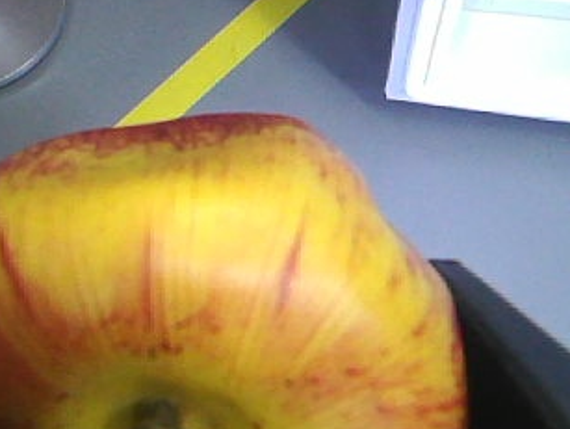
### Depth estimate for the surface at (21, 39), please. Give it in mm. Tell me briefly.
Looks like 1211 mm.

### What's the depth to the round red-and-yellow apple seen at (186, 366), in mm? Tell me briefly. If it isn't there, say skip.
Its depth is about 91 mm.

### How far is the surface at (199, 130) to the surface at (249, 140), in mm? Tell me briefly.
roughly 7 mm

